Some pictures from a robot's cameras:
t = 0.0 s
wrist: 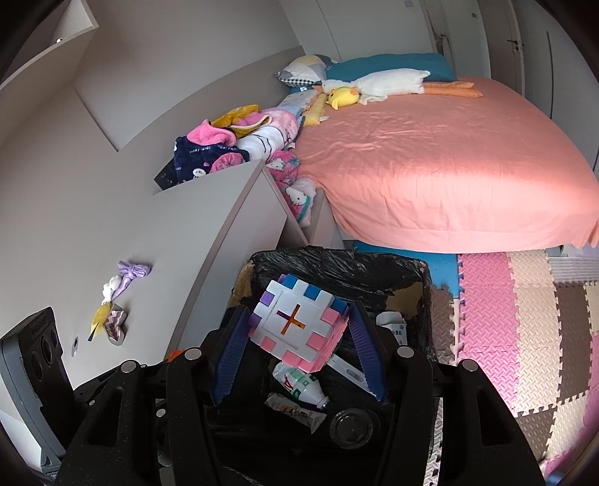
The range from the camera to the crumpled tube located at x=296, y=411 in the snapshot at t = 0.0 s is 0.393 m.
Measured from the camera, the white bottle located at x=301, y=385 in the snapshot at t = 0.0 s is 0.413 m away.
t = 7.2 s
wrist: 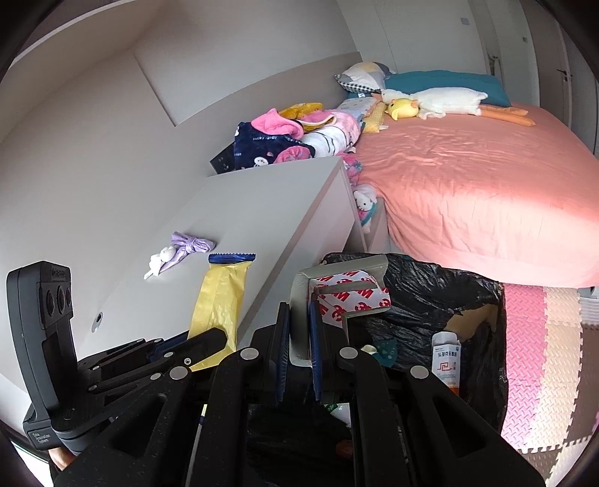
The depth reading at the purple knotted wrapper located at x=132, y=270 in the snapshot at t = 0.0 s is 0.390 m.
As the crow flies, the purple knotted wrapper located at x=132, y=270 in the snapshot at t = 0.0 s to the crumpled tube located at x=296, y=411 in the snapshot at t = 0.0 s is 0.451 m.
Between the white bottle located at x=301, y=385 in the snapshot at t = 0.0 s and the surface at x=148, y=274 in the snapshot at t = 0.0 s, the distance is 0.384 m.
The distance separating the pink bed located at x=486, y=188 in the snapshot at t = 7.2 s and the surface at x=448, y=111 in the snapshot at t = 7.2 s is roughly 0.825 m.
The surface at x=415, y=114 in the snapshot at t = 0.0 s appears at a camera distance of 0.924 m.
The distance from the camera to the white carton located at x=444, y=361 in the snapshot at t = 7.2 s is 0.342 m.
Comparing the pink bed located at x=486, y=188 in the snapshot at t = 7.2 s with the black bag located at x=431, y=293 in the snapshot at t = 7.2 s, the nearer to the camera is the black bag.
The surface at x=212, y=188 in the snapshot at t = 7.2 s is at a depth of 0.618 m.
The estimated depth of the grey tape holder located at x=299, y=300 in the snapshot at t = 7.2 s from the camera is 0.121 m.
